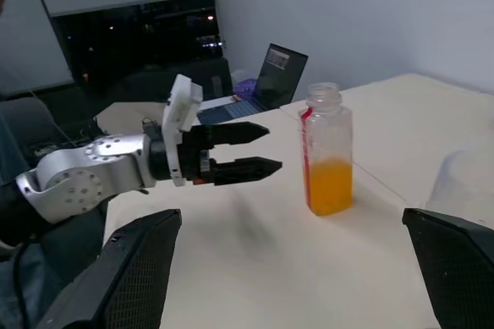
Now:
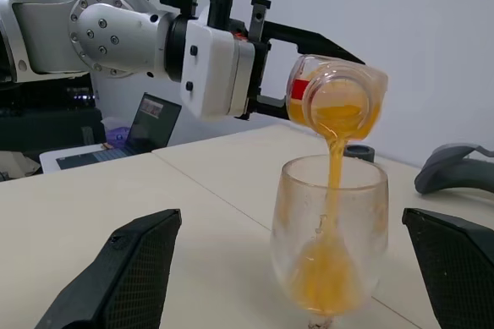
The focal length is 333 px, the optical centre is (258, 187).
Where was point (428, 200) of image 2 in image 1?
out of view
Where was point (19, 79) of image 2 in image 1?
moved
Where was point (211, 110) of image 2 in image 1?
moved
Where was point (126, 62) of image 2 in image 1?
moved
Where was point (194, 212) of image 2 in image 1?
hidden
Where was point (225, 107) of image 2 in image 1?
moved
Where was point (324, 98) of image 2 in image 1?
moved
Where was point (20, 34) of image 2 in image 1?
moved
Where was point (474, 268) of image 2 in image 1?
on the gripper
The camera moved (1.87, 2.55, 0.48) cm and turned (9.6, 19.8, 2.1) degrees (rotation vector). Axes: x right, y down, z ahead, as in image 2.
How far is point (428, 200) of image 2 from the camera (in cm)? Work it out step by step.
Same point in image 1: out of view, so can't triangulate
Estimated depth ≈ 53.7 cm
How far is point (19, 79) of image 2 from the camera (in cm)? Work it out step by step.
Same point in image 1: it moved, so can't triangulate
Estimated depth ≈ 23.5 cm
